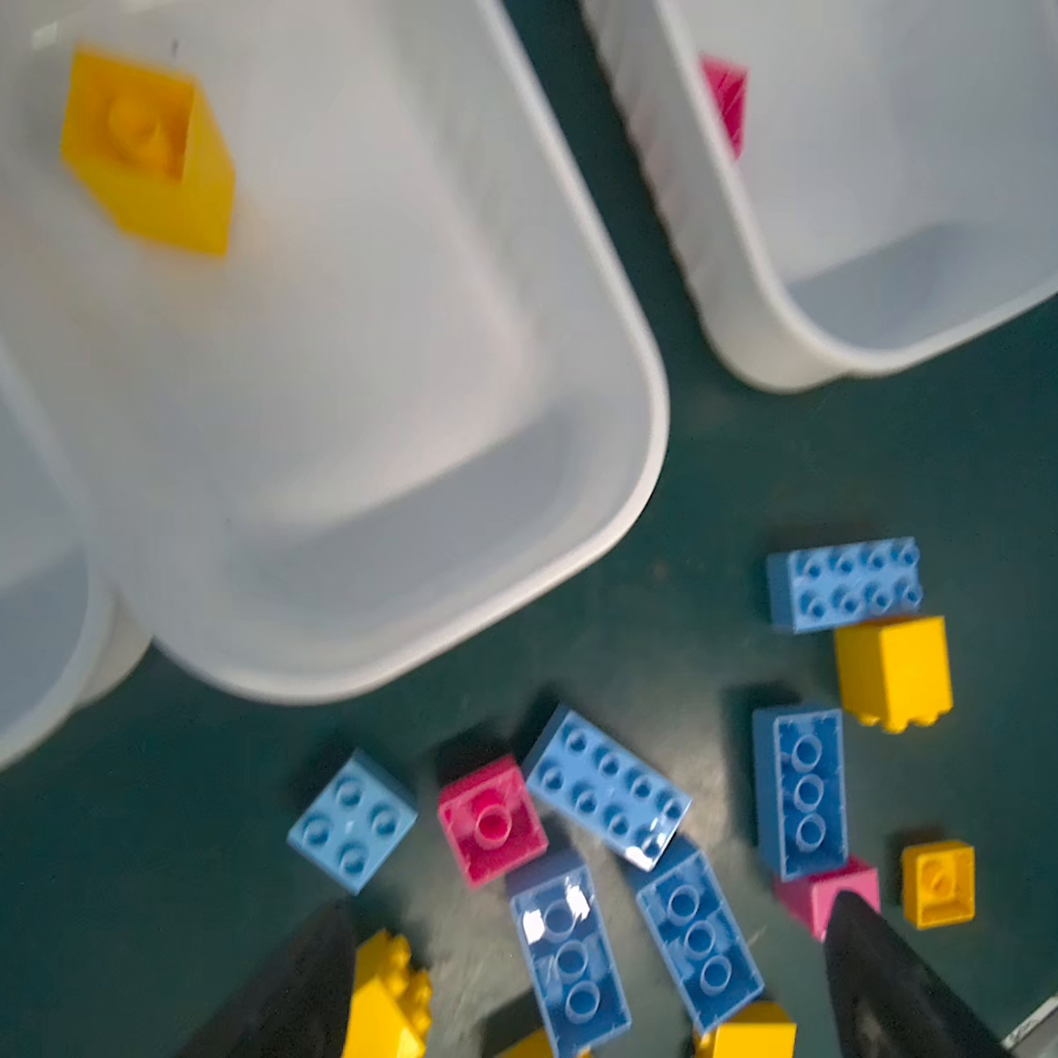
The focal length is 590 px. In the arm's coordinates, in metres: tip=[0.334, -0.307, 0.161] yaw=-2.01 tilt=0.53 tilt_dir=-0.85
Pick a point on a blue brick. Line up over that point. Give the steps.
Blue brick: at (601, 787)
Going straight down, the gripper lands at: (495, 719)
Gap right in the picture ~ 0.039 m
Gap up in the picture ~ -0.022 m
Picture right, in the arm's axes = (cos(yaw), sin(yaw)) = (cos(-2.01), sin(-2.01)) = (-0.425, -0.905)
Picture up, in the arm's axes = (-sin(yaw), cos(yaw)) = (0.905, -0.425)
Move = gap right * picture right + gap up * picture up = 0.039 * (-0.425, -0.905) + (-0.022) * (0.905, -0.425) = (-0.036, -0.026) m
New position = tip + move = (0.334, -0.307) + (-0.036, -0.026) = (0.298, -0.333) m
Length of the move = sqrt((-0.036)**2 + (-0.026)**2) = 0.044 m
Lined up already (within 0.02 m)? 0.044 >= 0.02, so no
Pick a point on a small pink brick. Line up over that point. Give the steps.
Small pink brick: at (489, 821)
Going straight down, the gripper lands at: (495, 719)
Gap right in the picture ~ -0.003 m
Gap up in the picture ~ -0.033 m
Picture right, in the arm's axes = (cos(yaw), sin(yaw)) = (cos(-2.01), sin(-2.01)) = (-0.425, -0.905)
Picture up, in the arm's axes = (-sin(yaw), cos(yaw)) = (0.905, -0.425)
Move = gap right * picture right + gap up * picture up = -0.003 * (-0.425, -0.905) + (-0.033) * (0.905, -0.425) = (-0.029, 0.017) m
New position = tip + move = (0.334, -0.307) + (-0.029, 0.017) = (0.305, -0.290) m
Length of the move = sqrt((-0.029)**2 + 0.017**2) = 0.034 m
Lined up already (within 0.02 m)? 0.034 >= 0.02, so no
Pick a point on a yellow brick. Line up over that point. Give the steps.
Yellow brick: at (143, 148)
Going straight down, the gripper lands at: (495, 719)
Gap right in the picture ~ -0.105 m
Gap up in the picture ~ 0.169 m
Picture right, in the arm's axes = (cos(yaw), sin(yaw)) = (cos(-2.01), sin(-2.01)) = (-0.425, -0.905)
Picture up, in the arm's axes = (-sin(yaw), cos(yaw)) = (0.905, -0.425)
Move = gap right * picture right + gap up * picture up = -0.105 * (-0.425, -0.905) + 0.169 * (0.905, -0.425) = (0.198, 0.023) m
New position = tip + move = (0.334, -0.307) + (0.198, 0.023) = (0.532, -0.284) m
Length of the move = sqrt(0.198**2 + 0.023**2) = 0.199 m
Lined up already (within 0.02 m)? 0.199 >= 0.02, so no
